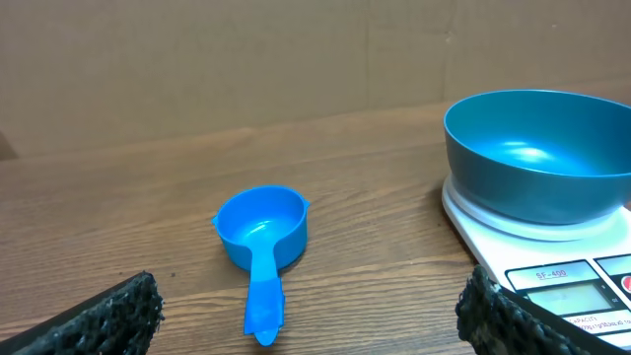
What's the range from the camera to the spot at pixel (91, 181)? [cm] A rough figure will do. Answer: Close to 49 cm.
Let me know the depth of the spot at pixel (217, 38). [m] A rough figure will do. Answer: Depth: 0.52 m.
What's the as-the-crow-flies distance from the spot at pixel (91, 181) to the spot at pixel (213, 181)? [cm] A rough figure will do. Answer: That's roughly 20 cm.
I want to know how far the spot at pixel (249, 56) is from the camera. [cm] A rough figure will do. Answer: 54 cm.
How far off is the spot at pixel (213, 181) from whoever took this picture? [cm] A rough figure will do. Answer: I'd estimate 45 cm.
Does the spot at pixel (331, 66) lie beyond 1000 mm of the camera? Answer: no
